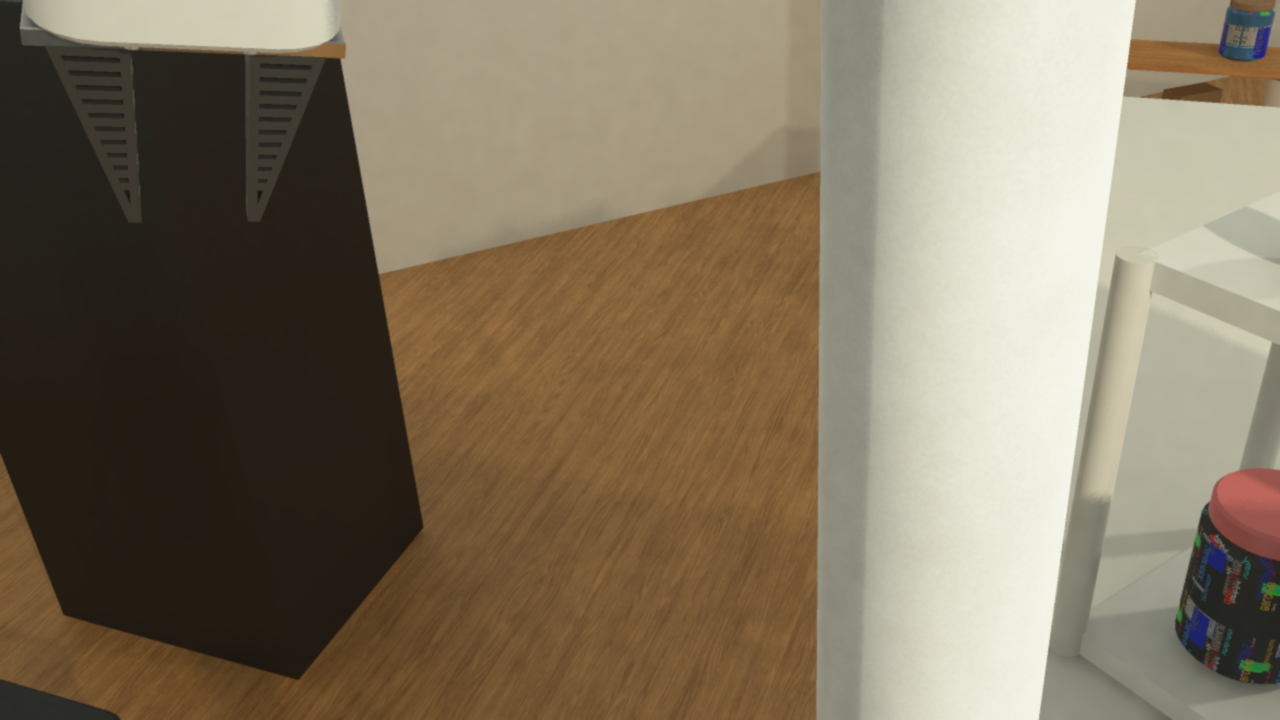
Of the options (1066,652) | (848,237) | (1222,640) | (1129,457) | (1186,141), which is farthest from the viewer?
(1186,141)

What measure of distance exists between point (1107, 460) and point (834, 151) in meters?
0.518

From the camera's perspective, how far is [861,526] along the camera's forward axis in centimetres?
22.4

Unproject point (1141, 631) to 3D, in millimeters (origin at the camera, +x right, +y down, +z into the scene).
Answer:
(301, 163, 724)

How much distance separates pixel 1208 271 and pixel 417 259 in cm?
284.0

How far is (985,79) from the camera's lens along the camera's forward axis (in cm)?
17.4

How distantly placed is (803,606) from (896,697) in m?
1.882

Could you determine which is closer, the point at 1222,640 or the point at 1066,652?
the point at 1222,640

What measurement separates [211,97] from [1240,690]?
1.377m

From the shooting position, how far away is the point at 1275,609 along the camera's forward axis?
649 mm

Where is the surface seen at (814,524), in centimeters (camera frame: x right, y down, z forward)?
(32.7, 30.8, 225.9)

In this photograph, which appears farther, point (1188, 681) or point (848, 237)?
point (1188, 681)

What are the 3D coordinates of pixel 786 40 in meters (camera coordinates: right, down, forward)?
(0.419, -0.913, 3.450)

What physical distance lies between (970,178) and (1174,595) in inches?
25.86

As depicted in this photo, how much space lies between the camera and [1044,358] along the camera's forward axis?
0.199 metres

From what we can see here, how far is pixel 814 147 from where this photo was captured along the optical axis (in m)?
3.662

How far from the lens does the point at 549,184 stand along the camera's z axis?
3340mm

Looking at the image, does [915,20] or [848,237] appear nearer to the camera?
[915,20]

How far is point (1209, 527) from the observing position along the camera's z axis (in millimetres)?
668

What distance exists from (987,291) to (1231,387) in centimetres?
89.5

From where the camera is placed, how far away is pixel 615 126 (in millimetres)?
3344

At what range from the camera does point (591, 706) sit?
1.901 metres

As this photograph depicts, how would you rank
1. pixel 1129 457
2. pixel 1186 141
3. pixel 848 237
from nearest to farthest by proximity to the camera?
pixel 848 237
pixel 1129 457
pixel 1186 141
